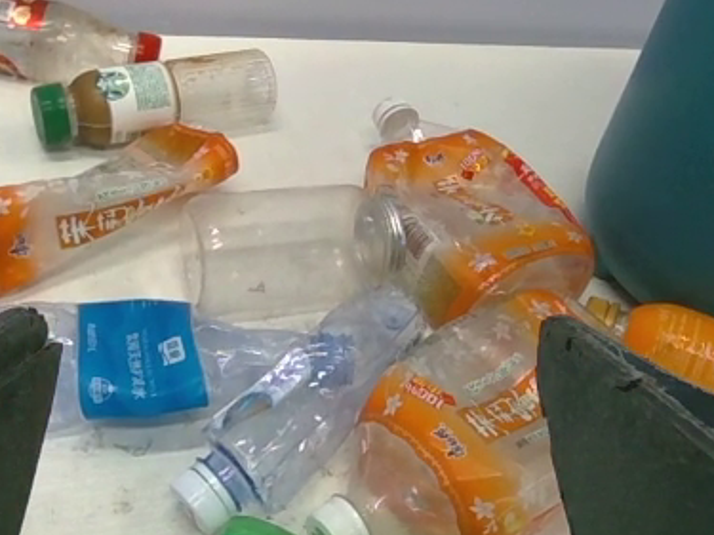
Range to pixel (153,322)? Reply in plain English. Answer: Looks like 44.4 cm.
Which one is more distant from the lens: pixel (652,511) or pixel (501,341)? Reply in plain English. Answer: Pixel (501,341) is deeper.
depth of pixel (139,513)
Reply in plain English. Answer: About 41.1 cm from the camera.
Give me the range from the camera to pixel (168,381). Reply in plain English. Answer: The camera is 41.4 cm from pixel (168,381).
